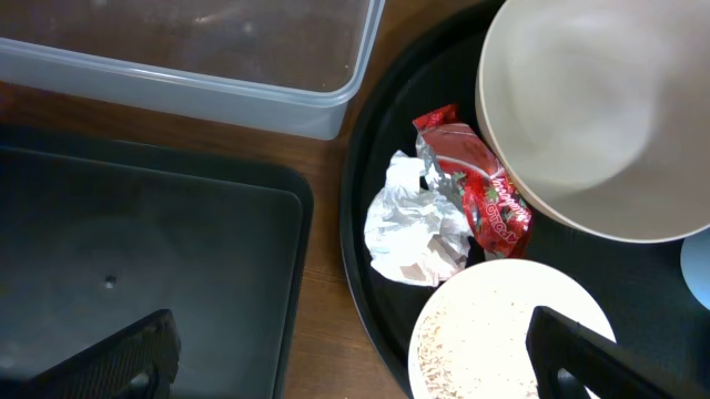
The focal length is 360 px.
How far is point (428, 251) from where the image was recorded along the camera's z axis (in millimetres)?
239

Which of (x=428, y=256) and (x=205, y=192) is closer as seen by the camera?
(x=428, y=256)

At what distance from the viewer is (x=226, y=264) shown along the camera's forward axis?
0.255 meters

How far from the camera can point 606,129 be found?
0.289 metres

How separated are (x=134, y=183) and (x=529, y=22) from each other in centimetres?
32.2

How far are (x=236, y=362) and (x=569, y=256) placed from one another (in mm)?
253

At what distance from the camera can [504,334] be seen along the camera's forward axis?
0.752 feet

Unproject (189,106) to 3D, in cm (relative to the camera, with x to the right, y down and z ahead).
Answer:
(-11.5, -6.4, 24.7)

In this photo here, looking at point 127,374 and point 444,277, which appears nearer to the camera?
point 127,374

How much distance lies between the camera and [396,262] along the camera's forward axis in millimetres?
247

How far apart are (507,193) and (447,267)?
0.209 ft

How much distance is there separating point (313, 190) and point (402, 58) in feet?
0.397

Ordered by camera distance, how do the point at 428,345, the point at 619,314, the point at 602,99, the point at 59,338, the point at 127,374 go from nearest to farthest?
the point at 127,374, the point at 428,345, the point at 59,338, the point at 619,314, the point at 602,99

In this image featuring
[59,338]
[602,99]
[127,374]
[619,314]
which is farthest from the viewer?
[602,99]

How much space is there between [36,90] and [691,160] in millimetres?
498

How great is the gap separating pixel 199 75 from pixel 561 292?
0.236 m

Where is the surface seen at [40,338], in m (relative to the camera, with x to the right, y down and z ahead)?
(-0.213, 0.094, 0.241)

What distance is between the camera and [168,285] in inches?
9.88

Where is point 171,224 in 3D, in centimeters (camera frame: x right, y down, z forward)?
(-13.2, 1.8, 25.8)

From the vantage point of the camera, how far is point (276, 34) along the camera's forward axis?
0.288 m

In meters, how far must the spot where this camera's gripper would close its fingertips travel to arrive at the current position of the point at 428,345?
0.141

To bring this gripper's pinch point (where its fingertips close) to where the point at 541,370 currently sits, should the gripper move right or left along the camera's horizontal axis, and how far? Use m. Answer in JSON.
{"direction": "right", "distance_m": 0.047}

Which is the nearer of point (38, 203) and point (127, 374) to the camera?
point (127, 374)

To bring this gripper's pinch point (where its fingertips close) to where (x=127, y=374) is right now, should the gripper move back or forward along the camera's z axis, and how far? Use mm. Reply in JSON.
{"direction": "back", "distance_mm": 21}

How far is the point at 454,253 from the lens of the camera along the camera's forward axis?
0.802 ft

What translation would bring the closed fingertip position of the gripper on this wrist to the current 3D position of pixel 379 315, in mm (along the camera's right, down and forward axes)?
(18, 46, 154)

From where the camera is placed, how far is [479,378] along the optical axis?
22.7 cm
